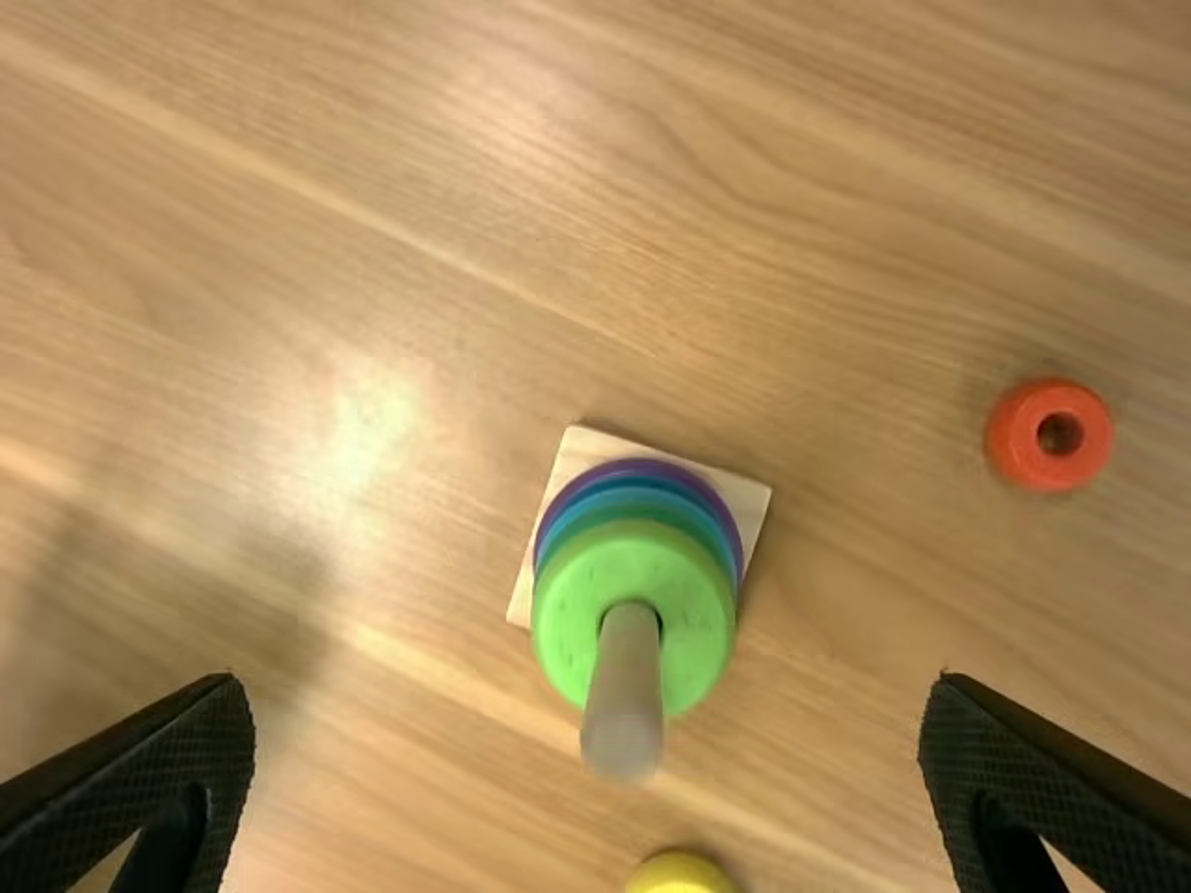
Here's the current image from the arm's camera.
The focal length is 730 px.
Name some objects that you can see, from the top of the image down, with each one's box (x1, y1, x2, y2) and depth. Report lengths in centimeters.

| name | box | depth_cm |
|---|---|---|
| red ring | [986, 380, 1115, 493] | 27.1 |
| purple ring | [534, 458, 744, 577] | 25.8 |
| wooden ring stacking toy | [530, 460, 744, 780] | 18.3 |
| blue ring | [534, 473, 744, 586] | 24.0 |
| blue ring | [534, 478, 739, 592] | 22.5 |
| green ring | [532, 521, 735, 716] | 18.3 |

